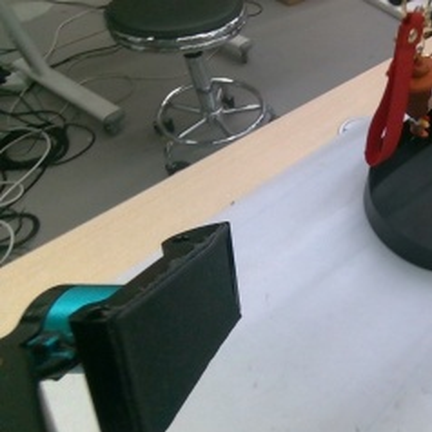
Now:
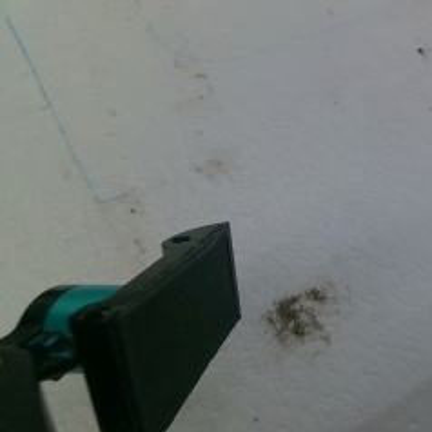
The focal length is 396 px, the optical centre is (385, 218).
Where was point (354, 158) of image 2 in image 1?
out of view
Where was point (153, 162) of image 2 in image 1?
out of view
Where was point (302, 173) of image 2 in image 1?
out of view
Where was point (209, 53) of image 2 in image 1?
out of view
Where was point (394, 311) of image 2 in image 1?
out of view
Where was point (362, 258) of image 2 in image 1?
out of view
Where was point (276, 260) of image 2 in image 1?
out of view
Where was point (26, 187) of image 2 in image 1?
out of view
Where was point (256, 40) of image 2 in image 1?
out of view
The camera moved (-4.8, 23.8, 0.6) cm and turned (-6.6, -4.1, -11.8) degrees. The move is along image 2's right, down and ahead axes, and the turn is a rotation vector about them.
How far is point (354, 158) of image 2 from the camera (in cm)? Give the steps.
In image 1: out of view, so can't triangulate
Depth by eye ≈ 17.4 cm
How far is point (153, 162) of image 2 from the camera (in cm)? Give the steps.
In image 1: out of view, so can't triangulate
Depth by eye ≈ 16.0 cm
